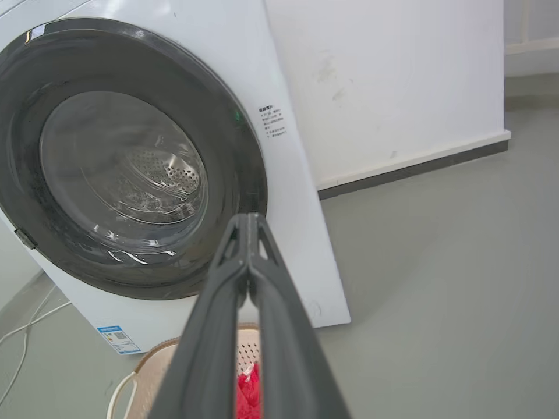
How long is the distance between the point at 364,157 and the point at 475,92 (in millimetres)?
376

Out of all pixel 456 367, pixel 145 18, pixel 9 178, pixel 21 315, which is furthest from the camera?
pixel 21 315

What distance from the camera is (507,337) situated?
0.567m

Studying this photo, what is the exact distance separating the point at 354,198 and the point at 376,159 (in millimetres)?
157

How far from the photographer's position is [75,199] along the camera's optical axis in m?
0.513

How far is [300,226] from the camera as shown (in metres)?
0.509

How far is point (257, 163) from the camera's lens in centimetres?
40.3

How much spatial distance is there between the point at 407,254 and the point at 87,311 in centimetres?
81.9

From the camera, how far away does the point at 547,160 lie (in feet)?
3.136

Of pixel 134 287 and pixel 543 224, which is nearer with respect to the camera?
pixel 134 287

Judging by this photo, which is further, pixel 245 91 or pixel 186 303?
pixel 186 303

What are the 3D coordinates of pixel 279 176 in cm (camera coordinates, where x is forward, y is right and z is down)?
(45.9, -0.1, -5.3)

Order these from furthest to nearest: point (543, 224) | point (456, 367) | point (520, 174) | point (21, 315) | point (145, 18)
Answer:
point (21, 315)
point (520, 174)
point (543, 224)
point (456, 367)
point (145, 18)

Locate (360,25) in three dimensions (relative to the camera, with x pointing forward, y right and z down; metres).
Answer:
(0.854, 0.231, -0.532)

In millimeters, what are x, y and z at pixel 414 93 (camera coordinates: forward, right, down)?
(958, 421, -365)

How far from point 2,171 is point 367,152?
1.005 m

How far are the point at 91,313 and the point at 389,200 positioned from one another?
3.107 feet

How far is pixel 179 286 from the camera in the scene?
1.745ft

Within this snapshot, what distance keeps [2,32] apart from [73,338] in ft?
3.048

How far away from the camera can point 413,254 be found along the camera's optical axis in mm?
798

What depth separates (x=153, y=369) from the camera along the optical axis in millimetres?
556

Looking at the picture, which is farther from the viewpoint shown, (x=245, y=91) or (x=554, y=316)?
(x=554, y=316)

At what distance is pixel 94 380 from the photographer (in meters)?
0.718
